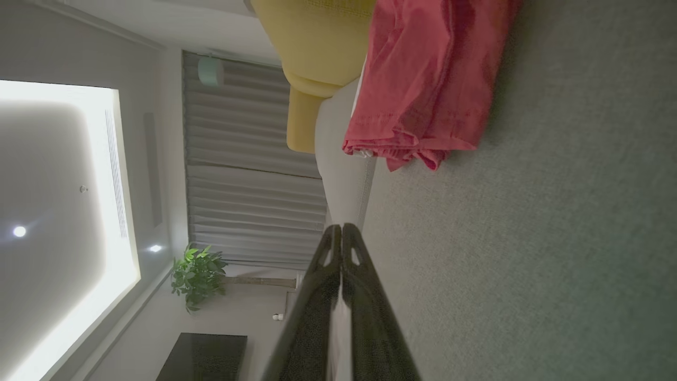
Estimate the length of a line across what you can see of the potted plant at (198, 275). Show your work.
True size ≈ 77.1 cm
Endpoints: (197, 310), (200, 251)
Size in the image = √((200 - 197)² + (310 - 251)²) = 59 px
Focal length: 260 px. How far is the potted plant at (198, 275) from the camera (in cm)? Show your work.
Depth = focal length · true size / size in the image = 260 · 77.1 / 59 = 339.8 cm
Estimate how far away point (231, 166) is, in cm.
381.3
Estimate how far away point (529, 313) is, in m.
0.13
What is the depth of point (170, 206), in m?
3.84
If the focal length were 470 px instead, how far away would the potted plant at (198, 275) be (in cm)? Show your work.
Depth = focal length · true size / size in the image = 470 · 77.1 / 59 = 614.2 cm
